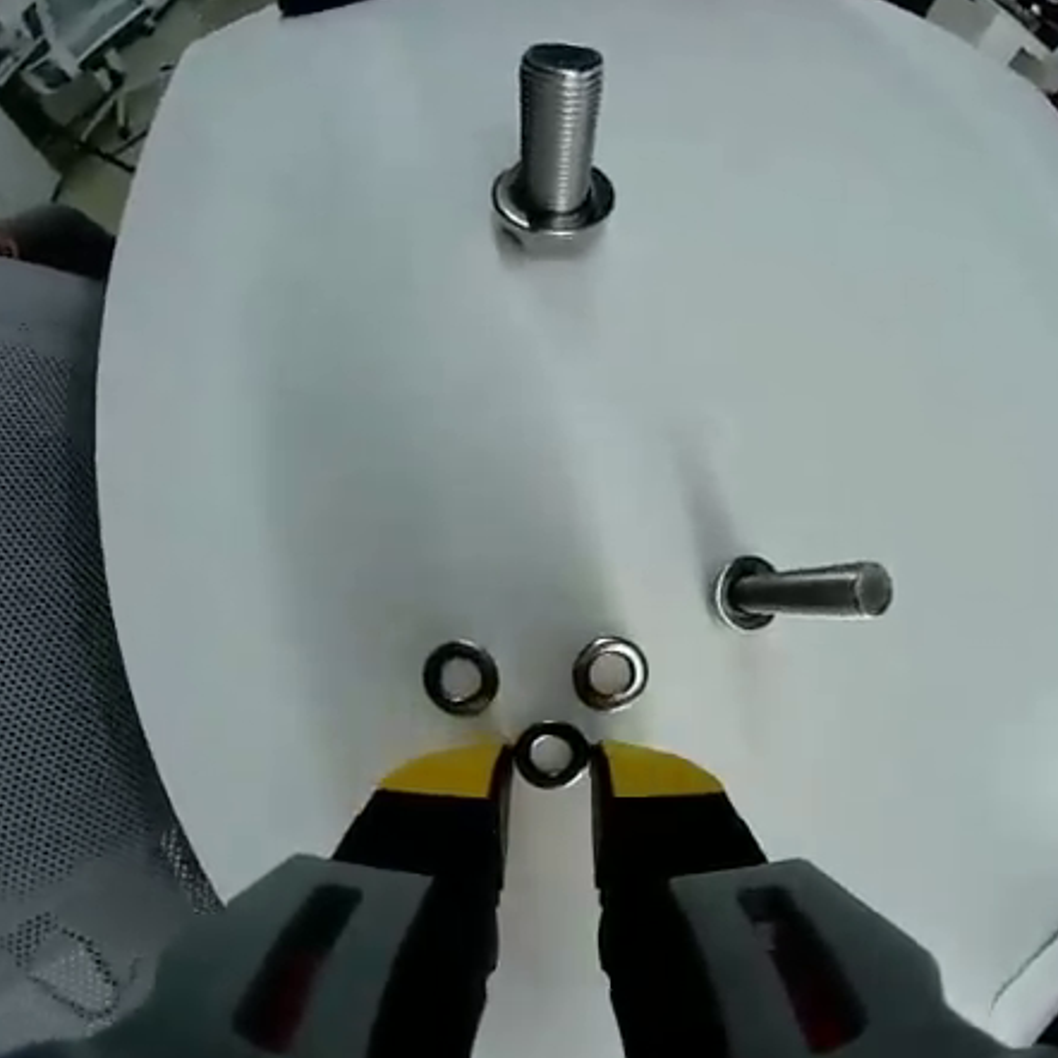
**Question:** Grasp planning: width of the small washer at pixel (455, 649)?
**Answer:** 19 mm

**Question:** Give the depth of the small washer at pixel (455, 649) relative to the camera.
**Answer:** 125 mm

